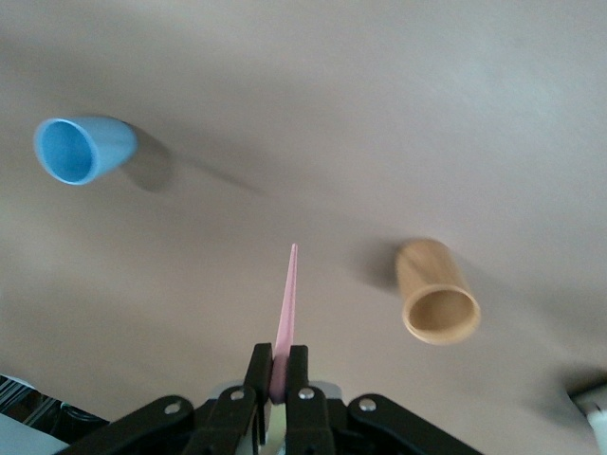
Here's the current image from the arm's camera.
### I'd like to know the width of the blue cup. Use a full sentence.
The blue cup is roughly 3.2 in across.

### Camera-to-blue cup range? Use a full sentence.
Relative to the camera, the blue cup sits at a depth of 19.2 in.

